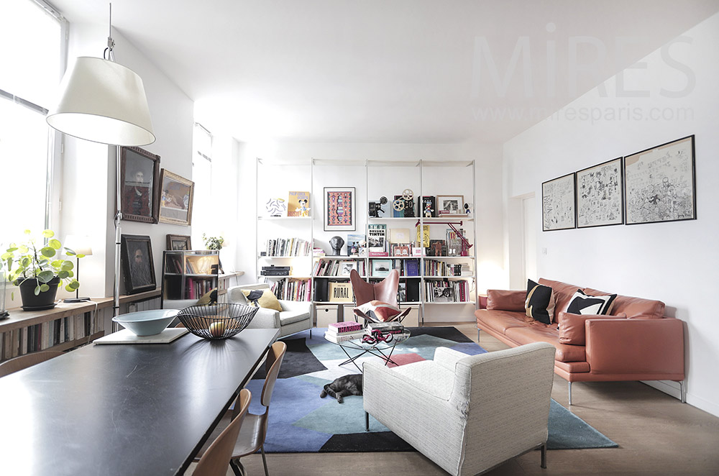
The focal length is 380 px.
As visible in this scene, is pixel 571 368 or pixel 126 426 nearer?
pixel 126 426

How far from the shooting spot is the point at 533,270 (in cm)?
589

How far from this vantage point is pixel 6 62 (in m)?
2.64

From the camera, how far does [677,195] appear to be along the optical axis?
3.17 m

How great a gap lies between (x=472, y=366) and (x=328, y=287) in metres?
4.48

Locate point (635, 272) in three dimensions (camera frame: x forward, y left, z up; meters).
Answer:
(3.60, -2.61, -0.32)

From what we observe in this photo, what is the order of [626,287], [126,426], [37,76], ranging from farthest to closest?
[626,287] > [37,76] > [126,426]

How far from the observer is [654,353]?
3.05 meters

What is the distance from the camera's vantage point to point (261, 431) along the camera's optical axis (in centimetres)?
165

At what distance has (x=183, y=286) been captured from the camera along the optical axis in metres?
3.93

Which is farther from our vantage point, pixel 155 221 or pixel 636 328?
pixel 155 221

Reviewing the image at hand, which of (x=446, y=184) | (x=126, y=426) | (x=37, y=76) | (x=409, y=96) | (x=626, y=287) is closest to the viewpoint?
(x=126, y=426)

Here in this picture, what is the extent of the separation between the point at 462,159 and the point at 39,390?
620cm

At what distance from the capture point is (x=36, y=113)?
2896 millimetres

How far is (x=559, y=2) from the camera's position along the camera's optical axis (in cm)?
276

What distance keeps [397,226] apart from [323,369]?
124 inches

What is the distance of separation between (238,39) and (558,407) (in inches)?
157

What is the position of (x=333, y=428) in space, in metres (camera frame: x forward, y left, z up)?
(2.61, 0.17, -1.30)

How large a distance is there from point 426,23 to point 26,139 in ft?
10.4

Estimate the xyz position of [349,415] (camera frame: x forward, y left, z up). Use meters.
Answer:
(2.81, 0.07, -1.31)

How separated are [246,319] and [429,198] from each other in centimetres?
475

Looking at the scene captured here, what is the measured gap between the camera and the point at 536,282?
16.5ft

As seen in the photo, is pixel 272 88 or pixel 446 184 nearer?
pixel 272 88
